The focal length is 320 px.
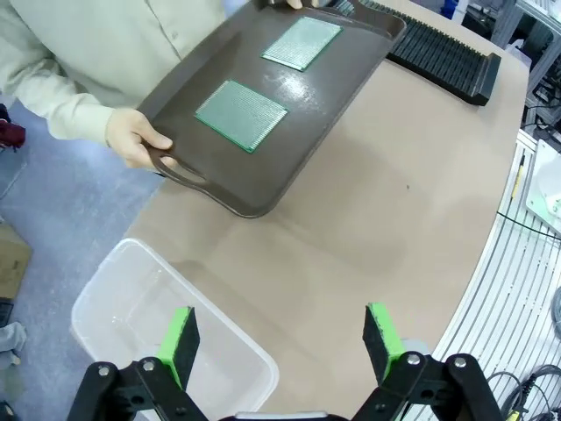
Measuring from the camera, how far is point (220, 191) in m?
0.380

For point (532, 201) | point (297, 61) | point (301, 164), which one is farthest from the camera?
point (532, 201)

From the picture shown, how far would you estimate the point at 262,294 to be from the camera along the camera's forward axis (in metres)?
0.521

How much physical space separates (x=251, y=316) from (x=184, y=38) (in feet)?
1.633

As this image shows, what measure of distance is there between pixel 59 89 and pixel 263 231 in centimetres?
42.9

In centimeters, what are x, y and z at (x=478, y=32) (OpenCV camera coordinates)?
(153.5, -142.3, 182.7)

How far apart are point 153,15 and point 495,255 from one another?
2.792 feet

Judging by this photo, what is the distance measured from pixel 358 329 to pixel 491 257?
15.69 inches

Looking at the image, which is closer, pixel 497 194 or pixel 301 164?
pixel 301 164

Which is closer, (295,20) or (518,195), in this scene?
(295,20)

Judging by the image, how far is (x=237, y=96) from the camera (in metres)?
0.426

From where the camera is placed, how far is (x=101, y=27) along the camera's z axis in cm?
36.4

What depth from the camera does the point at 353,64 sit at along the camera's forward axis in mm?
405

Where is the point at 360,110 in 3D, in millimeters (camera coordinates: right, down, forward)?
(163, -214, 609)

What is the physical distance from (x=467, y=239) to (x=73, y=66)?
0.755m

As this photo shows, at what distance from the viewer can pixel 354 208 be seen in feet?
1.809

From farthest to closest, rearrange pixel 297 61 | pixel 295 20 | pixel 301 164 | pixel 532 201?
pixel 532 201 > pixel 295 20 > pixel 297 61 > pixel 301 164

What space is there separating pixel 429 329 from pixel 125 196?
1551 mm

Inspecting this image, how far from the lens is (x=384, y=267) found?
1.692 ft

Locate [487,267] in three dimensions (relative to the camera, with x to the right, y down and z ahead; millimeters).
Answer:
(479, 123, 618)

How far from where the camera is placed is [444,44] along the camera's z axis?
2.077 feet

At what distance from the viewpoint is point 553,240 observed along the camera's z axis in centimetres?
61.2

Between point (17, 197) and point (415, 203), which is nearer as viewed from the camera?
point (415, 203)
